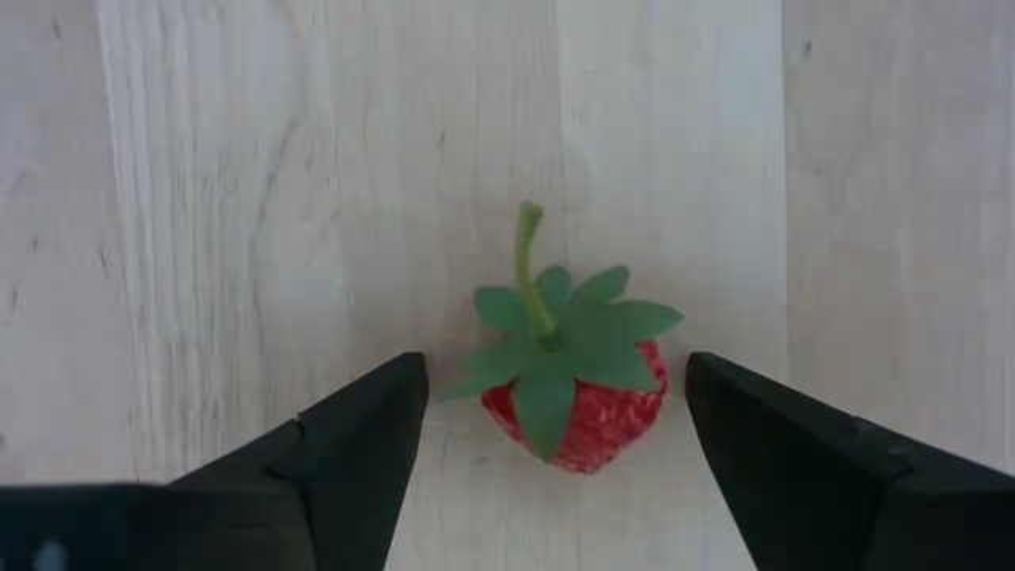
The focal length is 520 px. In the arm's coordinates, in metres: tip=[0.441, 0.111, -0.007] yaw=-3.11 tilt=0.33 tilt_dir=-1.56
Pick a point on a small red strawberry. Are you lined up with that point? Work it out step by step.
Small red strawberry: pixel (574, 403)
Where the gripper would land: (559, 379)
Offset right in the image: about 0.000 m
Offset up in the image: about 0.002 m
Image right, in the arm's axes = (cos(yaw), sin(yaw)) = (cos(-3.11), sin(-3.11)) = (-1.000, -0.032)
Image up, in the arm's axes = (-sin(yaw), cos(yaw)) = (0.032, -1.000)
Move = offset right * image right + offset up * image up = 0.000 * (-1.000, -0.032) + 0.002 * (0.032, -1.000) = (0.000, -0.002) m
New position = tip + move = (0.441, 0.111) + (0.000, -0.002) = (0.441, 0.109) m
Length of the move = sqrt(0.000^2 + (-0.002)^2) = 0.002 m
Lined up (within 0.02 m)? 0.002 < 0.02, so yes
